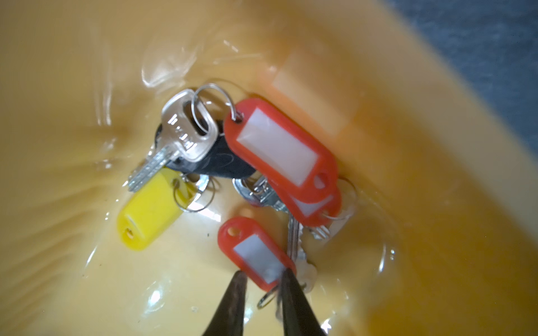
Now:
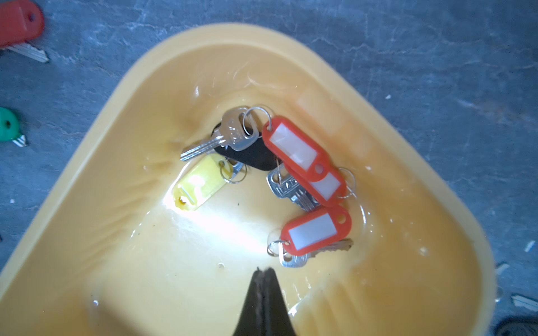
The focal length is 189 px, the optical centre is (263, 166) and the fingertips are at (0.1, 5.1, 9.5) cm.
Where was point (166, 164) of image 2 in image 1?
[97, 190]
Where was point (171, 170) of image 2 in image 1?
[106, 195]
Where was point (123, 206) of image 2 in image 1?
[43, 252]
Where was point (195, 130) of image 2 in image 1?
[127, 138]
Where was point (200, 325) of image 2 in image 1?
out of view
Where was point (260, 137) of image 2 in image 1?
[221, 134]
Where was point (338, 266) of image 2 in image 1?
[349, 304]
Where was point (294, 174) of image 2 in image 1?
[278, 191]
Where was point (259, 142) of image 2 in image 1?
[222, 142]
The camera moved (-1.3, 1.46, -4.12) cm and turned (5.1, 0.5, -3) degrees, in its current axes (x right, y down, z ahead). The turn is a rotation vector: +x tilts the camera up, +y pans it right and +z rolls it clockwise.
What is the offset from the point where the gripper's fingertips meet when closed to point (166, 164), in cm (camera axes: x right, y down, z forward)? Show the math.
Same point in image 1: (97, 190)
Lens distortion: small
Without the rotation = (97, 190) rotated by (-5.1, -0.5, 3) degrees = (90, 199)
Parallax in x = 90 − 166 = -76 px
Pixels from centre = 90 − 263 = -173 px
Depth = (focal length × move right − pixels from centre × move ahead) ÷ parallax = (189 × (-1.3) − (-173) × (-4.12)) ÷ (-76) = (-245.7 − 712.76) ÷ (-76) = -958.46 ÷ (-76) = 12.6 cm
Right of the camera = (x − centre x) × depth ÷ focal length = (166 − 263) × 12.6 ÷ 189 = -6.5 cm
Down from the camera = (y − centre y) × depth ÷ focal length = (164 − 166) × 12.6 ÷ 189 = -0.1 cm
Offset = (right, down, depth) − fingertips = (-6.5, -0.1, 12.6) − (0.1, 5.1, 9.5) = (-6.6, -5.2, 3.1) cm
Would closing now pinch that exact spot? no
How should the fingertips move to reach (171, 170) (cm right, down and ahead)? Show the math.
Same point in image 1: (106, 195)
Lens distortion: small
Without the rotation = (106, 195) rotated by (-5.1, -0.5, 3) degrees = (99, 204)
Parallax in x = 99 − 171 = -72 px
Pixels from centre = 99 − 263 = -164 px
Depth = (focal length × move right − pixels from centre × move ahead) ÷ parallax = (189 × (-1.3) − (-164) × (-4.12)) ÷ (-72) = (-245.7 − 675.68) ÷ (-72) = -921.38 ÷ (-72) = 12.8 cm
Right of the camera = (x − centre x) × depth ÷ focal length = (171 − 263) × 12.8 ÷ 189 = -6.2 cm
Down from the camera = (y − centre y) × depth ÷ focal length = (170 − 166) × 12.8 ÷ 189 = 0.3 cm
Offset = (right, down, depth) − fingertips = (-6.2, 0.3, 12.8) − (0.1, 5.1, 9.5) = (-6.3, -4.8, 3.3) cm
Would closing now pinch that exact spot? no
